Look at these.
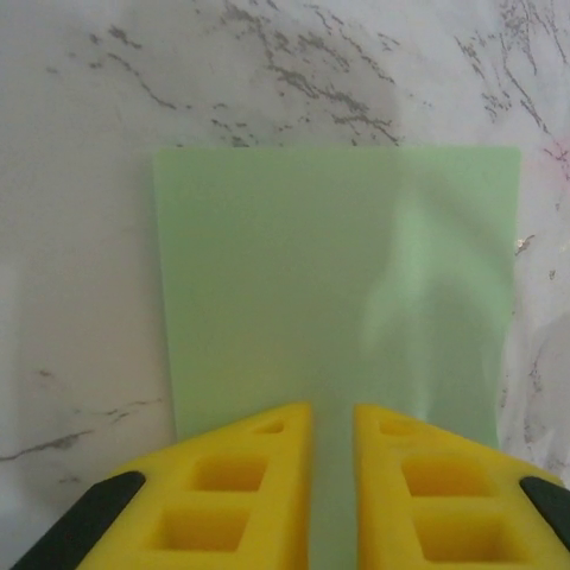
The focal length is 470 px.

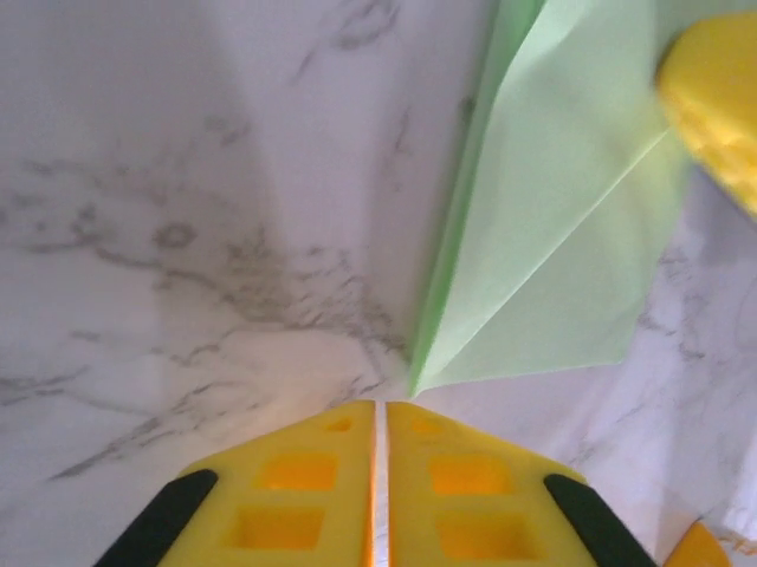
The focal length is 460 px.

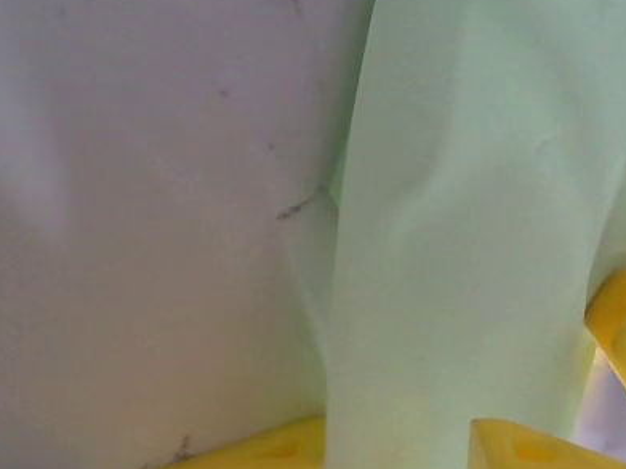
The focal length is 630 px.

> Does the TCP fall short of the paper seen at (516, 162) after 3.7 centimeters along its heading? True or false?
false
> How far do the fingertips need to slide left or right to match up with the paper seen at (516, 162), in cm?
right 1.6 centimeters
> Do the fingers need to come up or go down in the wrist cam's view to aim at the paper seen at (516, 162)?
up
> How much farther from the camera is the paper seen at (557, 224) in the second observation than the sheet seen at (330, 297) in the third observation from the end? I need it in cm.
2.2 centimeters
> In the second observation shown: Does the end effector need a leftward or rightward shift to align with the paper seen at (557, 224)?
right
